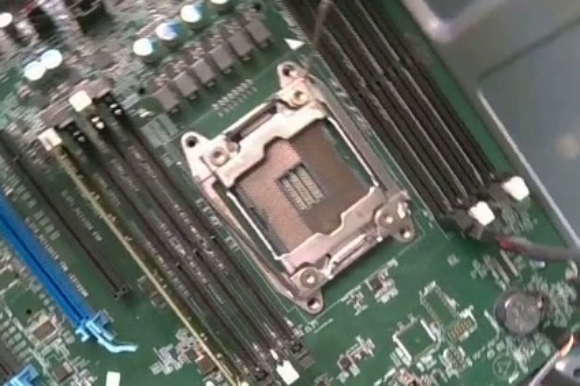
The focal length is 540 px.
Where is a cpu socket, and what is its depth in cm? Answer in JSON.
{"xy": [294, 176], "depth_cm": 25.1}
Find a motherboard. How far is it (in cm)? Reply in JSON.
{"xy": [184, 202], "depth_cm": 24.4}
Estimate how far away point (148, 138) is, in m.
0.25
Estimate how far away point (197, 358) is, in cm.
25.2
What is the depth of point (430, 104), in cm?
25.7
